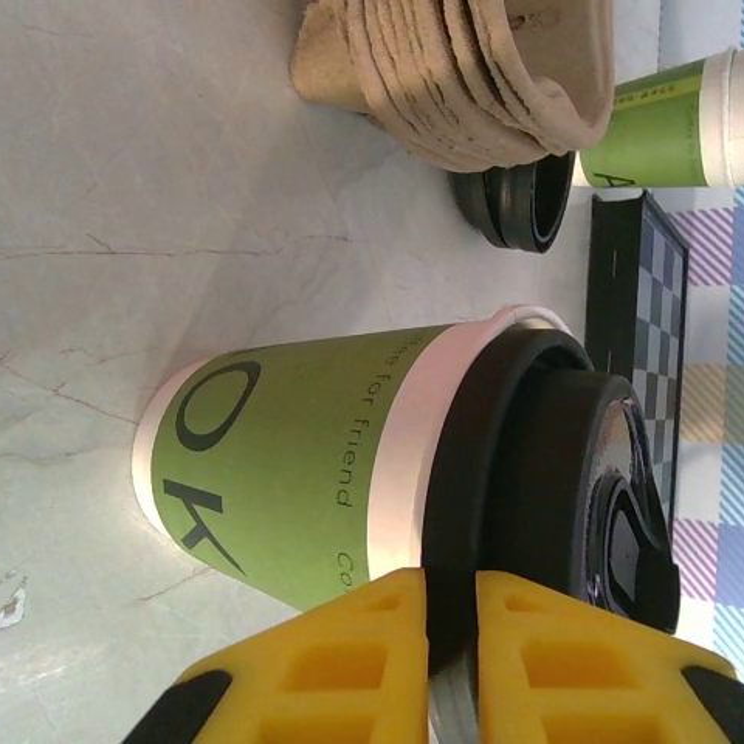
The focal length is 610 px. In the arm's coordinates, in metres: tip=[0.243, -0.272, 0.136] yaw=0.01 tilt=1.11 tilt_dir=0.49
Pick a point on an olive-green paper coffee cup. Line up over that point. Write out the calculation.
Olive-green paper coffee cup: pixel (281, 458)
Where the gripper would land: (37, 512)
Gap right in the image ≈ 0.012 m
Gap up in the image ≈ 0.018 m
Image right, in the arm's axes = (cos(yaw), sin(yaw)) = (cos(0.01), sin(0.01)) = (1.000, 0.010)
Image up, in the arm's axes = (-sin(yaw), cos(yaw)) = (-0.010, 1.000)
Move = gap right × image right + gap up × image up = 0.012 × (1.000, 0.010) + 0.018 × (-0.010, 1.000) = (0.012, 0.018) m
Goal = tip + move = (0.243, -0.272) + (0.012, 0.018) = (0.255, -0.254) m
Distance to move = √(0.012² + 0.018²) = 0.022 m
Lined up to begin with (within 0.02 m)? 0.022 ≥ 0.02, so no
